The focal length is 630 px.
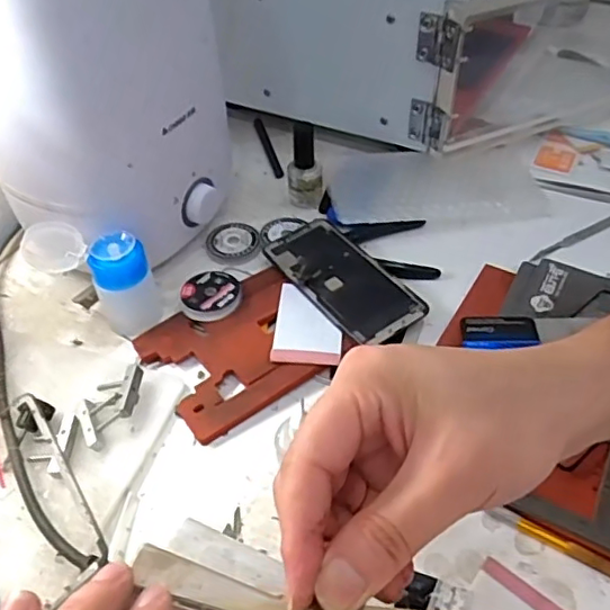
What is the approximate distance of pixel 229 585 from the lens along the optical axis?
0.210m

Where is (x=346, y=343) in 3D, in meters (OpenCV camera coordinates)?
(0.030, 0.028, 0.453)

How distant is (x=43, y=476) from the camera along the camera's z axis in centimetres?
39.5

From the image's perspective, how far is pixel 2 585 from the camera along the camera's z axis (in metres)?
0.347

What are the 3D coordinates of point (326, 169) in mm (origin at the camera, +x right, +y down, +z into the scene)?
(20, -123, 570)

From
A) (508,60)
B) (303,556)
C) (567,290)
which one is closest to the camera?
(303,556)

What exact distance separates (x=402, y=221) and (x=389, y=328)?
114 mm

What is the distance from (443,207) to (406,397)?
35.4 cm

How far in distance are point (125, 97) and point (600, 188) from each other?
1.393ft

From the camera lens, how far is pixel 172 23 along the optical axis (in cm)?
40.9

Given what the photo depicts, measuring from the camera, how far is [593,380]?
9.16 inches

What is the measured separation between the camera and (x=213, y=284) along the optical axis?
495mm

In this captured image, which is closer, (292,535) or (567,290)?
(292,535)

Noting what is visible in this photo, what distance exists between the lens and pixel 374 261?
51.0 centimetres

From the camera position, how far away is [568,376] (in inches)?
9.01

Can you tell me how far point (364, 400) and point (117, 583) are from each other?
9.9 centimetres

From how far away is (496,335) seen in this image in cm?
45.8

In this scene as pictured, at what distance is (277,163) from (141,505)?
357mm

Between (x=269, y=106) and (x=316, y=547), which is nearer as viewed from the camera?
(x=316, y=547)

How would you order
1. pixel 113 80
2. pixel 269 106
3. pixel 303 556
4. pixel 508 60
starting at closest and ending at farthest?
pixel 303 556
pixel 113 80
pixel 269 106
pixel 508 60

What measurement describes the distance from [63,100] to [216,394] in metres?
0.216

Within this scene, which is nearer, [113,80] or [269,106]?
[113,80]

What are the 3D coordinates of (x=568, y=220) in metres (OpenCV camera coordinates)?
(0.233, -0.075, 0.554)
